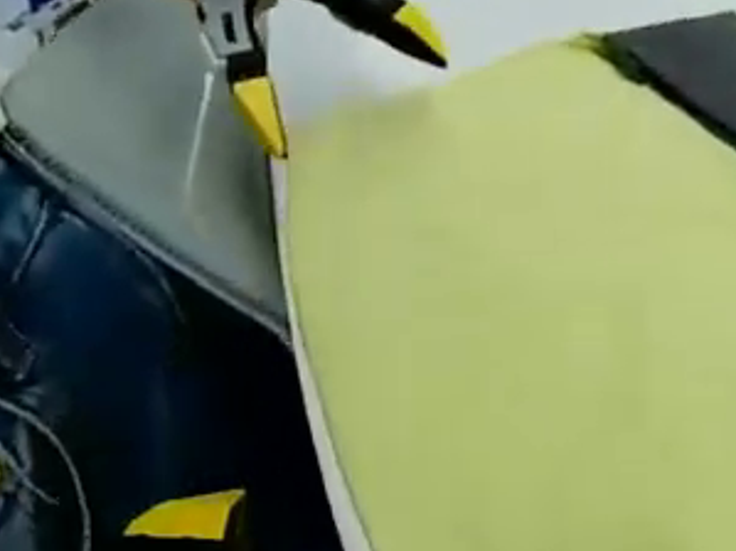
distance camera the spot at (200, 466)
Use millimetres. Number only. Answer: 204
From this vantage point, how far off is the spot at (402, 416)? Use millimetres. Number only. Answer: 194
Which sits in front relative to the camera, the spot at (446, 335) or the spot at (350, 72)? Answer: spot at (446, 335)
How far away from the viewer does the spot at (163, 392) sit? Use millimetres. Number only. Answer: 200
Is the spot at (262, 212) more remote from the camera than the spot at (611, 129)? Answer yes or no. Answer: Yes
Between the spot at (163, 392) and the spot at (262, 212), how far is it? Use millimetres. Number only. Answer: 150
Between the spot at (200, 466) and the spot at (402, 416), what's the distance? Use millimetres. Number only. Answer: 90
